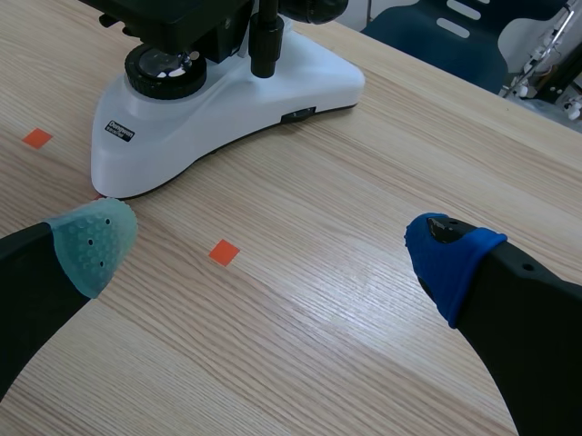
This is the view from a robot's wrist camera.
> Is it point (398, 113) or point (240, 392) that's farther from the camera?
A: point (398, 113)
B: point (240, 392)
A
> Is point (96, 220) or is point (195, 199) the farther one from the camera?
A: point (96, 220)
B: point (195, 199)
B
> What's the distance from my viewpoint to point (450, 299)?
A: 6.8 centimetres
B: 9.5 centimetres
B
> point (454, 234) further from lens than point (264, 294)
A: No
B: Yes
A
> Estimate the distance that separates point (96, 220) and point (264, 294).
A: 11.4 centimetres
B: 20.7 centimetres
B
